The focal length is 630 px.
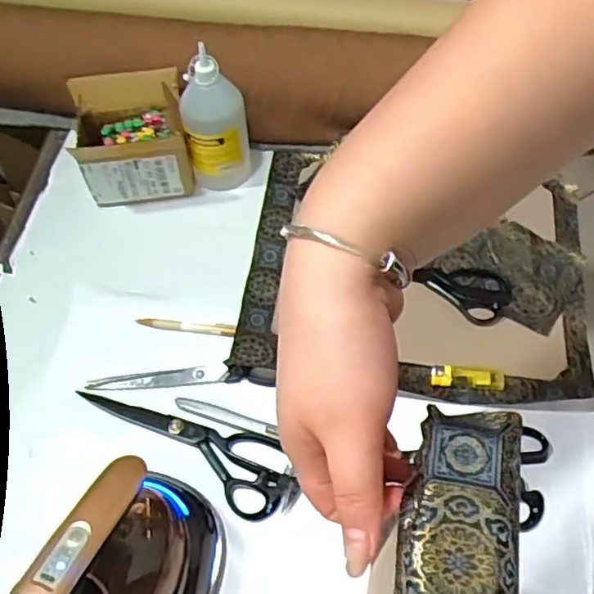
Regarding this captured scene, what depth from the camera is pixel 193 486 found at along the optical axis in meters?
0.63

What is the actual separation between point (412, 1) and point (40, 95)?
1.753 ft

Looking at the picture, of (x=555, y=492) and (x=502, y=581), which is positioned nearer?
(x=502, y=581)

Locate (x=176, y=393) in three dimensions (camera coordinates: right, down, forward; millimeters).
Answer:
(-130, 104, 680)

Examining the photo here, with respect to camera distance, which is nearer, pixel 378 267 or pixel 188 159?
pixel 378 267

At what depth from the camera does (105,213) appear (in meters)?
0.80

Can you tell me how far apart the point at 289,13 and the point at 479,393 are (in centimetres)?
59.3

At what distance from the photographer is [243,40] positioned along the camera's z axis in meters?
0.79

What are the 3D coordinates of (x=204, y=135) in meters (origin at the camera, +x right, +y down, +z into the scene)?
(-0.109, -0.191, 0.745)

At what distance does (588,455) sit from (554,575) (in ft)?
0.40

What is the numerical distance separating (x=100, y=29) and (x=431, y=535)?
75.1 centimetres

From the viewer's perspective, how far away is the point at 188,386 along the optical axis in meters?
0.69

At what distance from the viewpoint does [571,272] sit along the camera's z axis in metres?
0.76

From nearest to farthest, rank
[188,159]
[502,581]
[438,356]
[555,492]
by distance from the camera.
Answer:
[502,581] < [555,492] < [438,356] < [188,159]

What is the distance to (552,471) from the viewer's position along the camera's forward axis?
0.63m

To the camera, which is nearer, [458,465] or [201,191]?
[458,465]

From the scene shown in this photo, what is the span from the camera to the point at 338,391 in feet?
0.87

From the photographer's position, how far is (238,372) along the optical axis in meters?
0.69

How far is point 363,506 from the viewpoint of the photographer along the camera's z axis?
269 mm

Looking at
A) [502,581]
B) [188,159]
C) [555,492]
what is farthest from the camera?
[188,159]

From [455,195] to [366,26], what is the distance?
2.290 feet

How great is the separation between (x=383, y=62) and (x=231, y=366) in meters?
0.43

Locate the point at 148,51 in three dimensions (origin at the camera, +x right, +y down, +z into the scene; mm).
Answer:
(-194, -319, 823)
